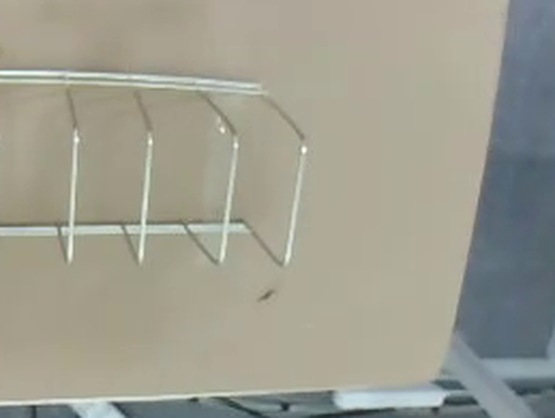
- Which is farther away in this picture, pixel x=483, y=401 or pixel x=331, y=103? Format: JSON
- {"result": "pixel x=483, y=401"}
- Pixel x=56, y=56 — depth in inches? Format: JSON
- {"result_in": 16.5}
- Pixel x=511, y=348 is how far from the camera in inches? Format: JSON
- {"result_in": 67.5}
